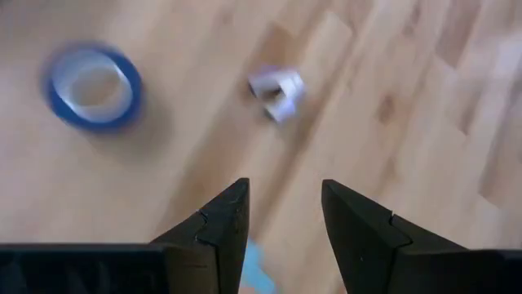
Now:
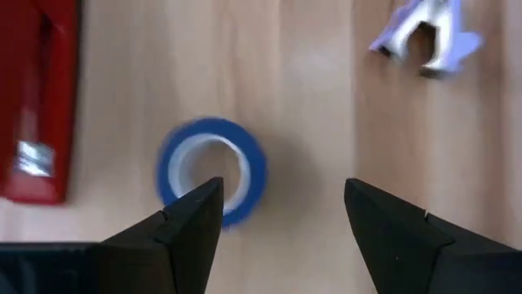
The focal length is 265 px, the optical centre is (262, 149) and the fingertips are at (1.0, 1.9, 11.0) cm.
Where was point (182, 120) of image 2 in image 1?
[90, 40]
